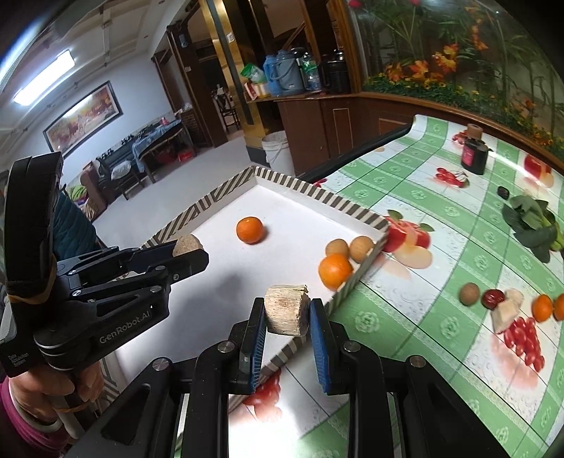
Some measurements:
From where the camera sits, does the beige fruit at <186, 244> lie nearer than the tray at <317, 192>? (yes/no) Yes
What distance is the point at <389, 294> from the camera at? 18.7 centimetres
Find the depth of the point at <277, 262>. 23.6 centimetres
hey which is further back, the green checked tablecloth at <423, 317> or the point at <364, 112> The point at <364, 112>
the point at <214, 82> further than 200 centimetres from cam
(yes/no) Yes
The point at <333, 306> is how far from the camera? 17.5 centimetres
